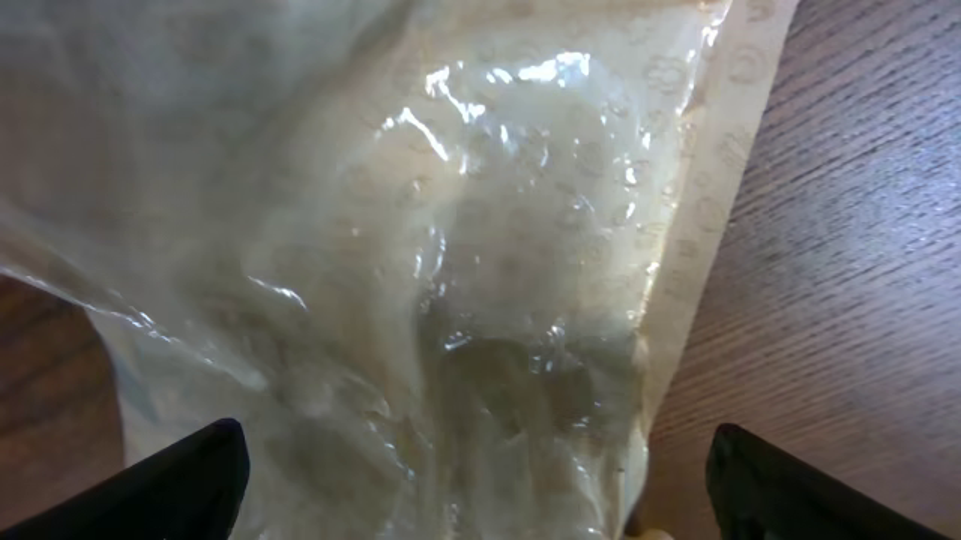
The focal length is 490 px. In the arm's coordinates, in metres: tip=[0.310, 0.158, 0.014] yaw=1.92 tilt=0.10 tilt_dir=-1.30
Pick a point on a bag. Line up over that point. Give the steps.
Bag: pixel (368, 203)
Going straight down, the gripper lands at: (484, 385)
Offset right in the image ≈ -0.025 m
Offset up in the image ≈ 0.041 m
Image right, in the arm's axes = (cos(yaw), sin(yaw)) = (cos(1.92), sin(1.92)) = (-0.342, 0.940)
Image up, in the arm's axes = (-sin(yaw), cos(yaw)) = (-0.940, -0.342)
Move = offset right · image right + offset up · image up = -0.025 · (-0.342, 0.940) + 0.041 · (-0.940, -0.342) = (-0.030, -0.038) m
New position = tip + move = (0.310, 0.158) + (-0.030, -0.038) = (0.280, 0.120) m
Distance to move = √((-0.030)² + (-0.038)²) = 0.048 m
Already lined up (within 0.02 m)? 0.048 ≥ 0.02, so no
